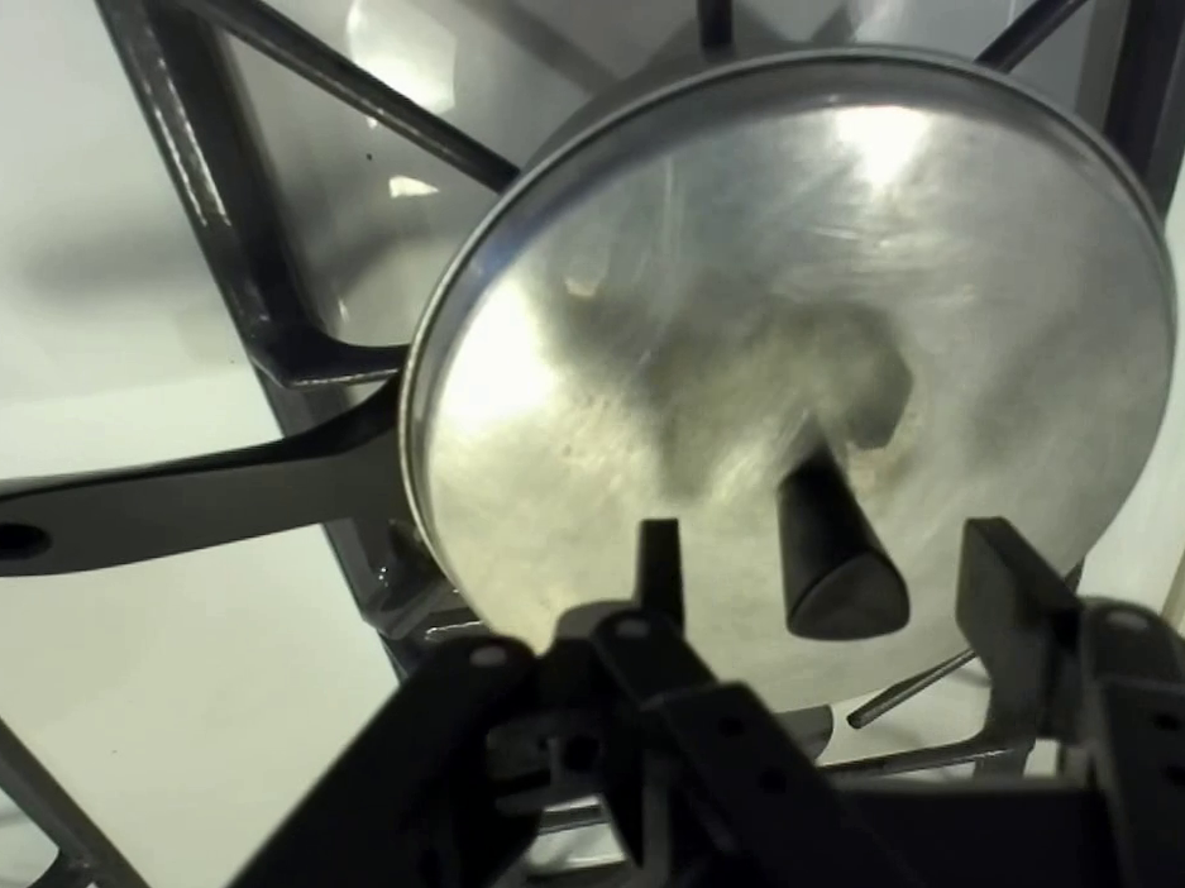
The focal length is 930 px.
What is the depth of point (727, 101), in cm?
14.4
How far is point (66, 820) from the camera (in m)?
0.377
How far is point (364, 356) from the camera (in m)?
0.245
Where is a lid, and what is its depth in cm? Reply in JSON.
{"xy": [828, 261], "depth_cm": 15.7}
